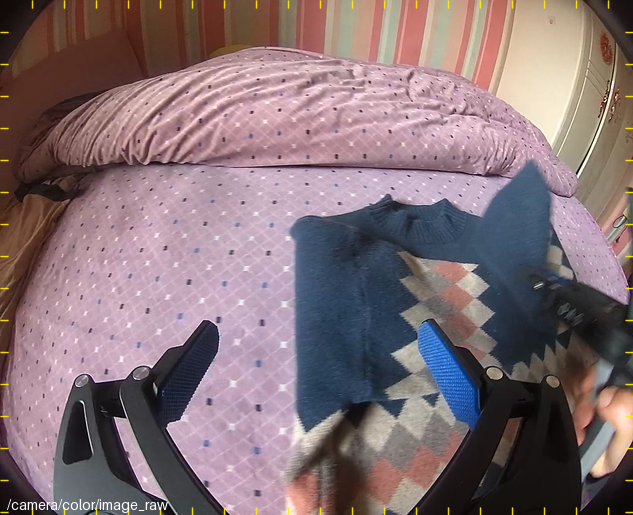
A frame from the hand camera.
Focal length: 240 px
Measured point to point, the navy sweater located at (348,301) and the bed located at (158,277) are 257 mm apart.
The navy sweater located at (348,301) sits 238 mm from the camera.
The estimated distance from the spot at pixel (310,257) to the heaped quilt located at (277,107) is 313 mm.
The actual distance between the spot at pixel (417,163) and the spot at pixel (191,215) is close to 436 mm.
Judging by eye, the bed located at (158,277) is 290 mm from the camera.
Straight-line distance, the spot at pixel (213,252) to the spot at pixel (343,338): 212 mm.
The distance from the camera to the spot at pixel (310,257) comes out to 259 mm.
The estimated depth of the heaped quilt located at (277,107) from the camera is 393 mm.
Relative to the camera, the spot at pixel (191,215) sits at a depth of 356 mm.
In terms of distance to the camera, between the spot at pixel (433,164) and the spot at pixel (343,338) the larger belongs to the spot at pixel (433,164).
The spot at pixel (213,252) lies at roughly 321 mm from the camera.
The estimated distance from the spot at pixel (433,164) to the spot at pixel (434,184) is 48 mm.
